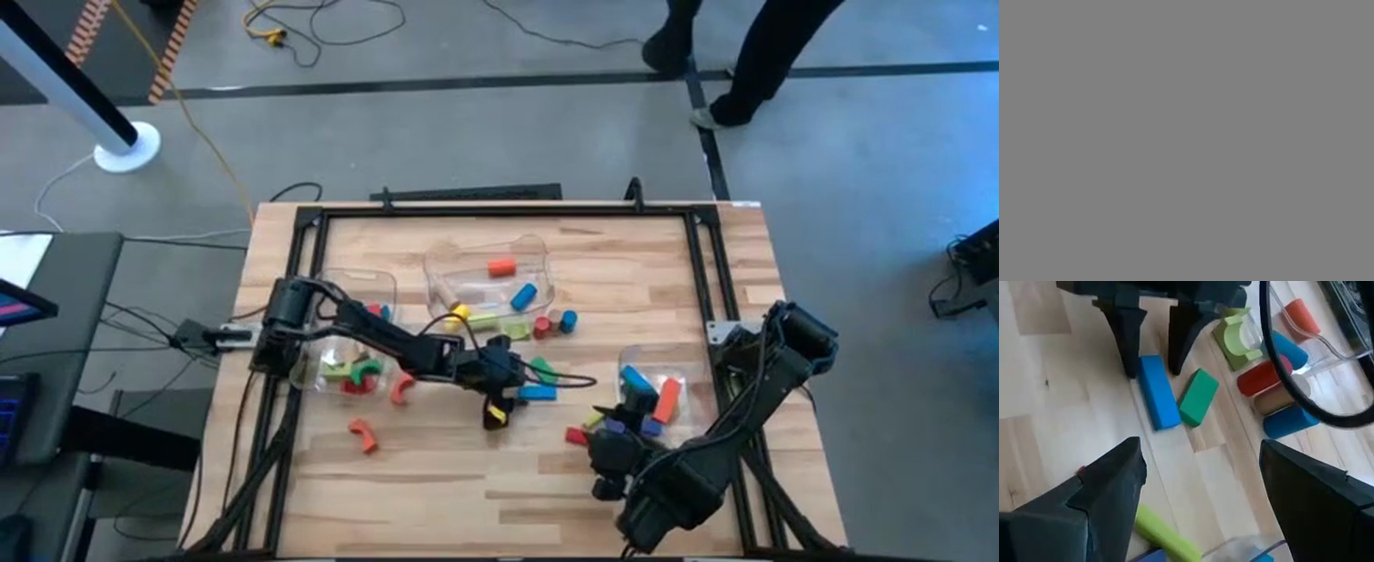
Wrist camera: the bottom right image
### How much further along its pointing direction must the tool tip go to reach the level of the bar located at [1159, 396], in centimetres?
Looks like 17.5 centimetres.

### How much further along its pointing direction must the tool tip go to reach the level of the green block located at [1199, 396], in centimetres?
Looks like 19.7 centimetres.

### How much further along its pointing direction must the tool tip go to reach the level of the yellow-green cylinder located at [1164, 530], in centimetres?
Looks like 8.6 centimetres.

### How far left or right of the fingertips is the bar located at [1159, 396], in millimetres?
My estimate is 28 millimetres to the left.

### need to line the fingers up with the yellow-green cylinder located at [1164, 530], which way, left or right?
Left, no doubt.

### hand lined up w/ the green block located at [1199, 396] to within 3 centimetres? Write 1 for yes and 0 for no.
0

